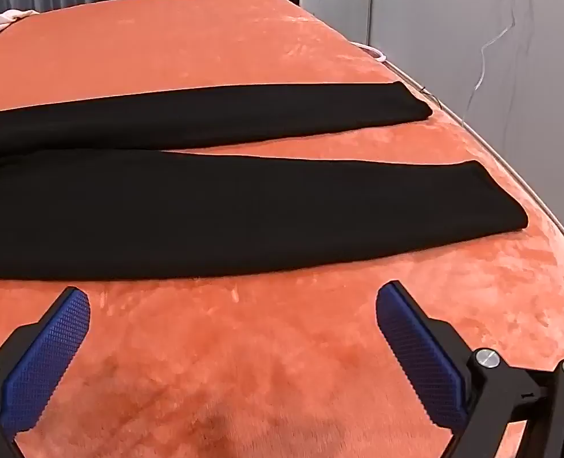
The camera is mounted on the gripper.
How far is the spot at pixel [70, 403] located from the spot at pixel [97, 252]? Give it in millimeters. about 114 millimeters
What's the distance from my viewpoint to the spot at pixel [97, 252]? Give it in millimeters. about 230 millimeters
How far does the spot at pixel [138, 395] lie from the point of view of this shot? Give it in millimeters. about 170 millimeters
